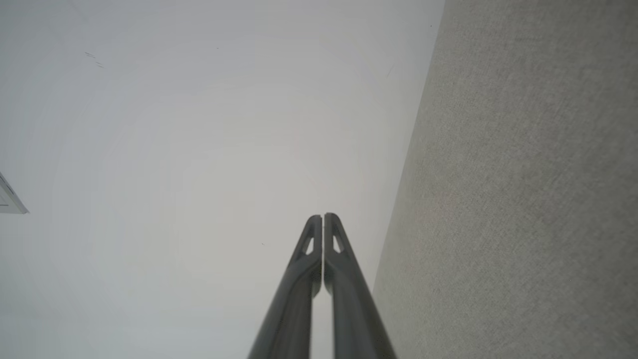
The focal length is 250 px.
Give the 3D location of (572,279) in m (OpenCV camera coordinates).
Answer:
(0.140, 0.056, 0.129)

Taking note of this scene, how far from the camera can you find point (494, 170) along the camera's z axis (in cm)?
19.0

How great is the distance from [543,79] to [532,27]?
0.040m

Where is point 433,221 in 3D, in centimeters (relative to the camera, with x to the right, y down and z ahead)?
(13.5, 5.0, 28.7)

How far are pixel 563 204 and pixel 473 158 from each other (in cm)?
8.9

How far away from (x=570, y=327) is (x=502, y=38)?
0.201 meters

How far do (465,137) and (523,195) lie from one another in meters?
0.086

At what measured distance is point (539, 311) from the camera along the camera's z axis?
148 mm

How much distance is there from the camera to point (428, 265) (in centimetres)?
29.3

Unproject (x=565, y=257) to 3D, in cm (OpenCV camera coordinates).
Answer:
(14.0, 4.4, 13.3)

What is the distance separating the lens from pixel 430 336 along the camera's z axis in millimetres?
284

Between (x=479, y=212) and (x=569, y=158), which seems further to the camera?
(x=479, y=212)

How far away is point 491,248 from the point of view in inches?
7.51

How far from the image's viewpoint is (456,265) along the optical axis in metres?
0.237

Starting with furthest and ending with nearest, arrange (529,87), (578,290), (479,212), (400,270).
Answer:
(400,270)
(479,212)
(529,87)
(578,290)

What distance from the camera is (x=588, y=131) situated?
122mm

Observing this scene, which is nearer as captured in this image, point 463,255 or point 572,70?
point 572,70

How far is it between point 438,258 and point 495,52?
20.6cm

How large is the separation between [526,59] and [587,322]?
0.537 feet

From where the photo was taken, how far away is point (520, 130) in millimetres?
166

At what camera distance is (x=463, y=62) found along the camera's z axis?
0.242m

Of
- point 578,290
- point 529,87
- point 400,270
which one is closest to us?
point 578,290

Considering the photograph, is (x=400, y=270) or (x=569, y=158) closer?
(x=569, y=158)
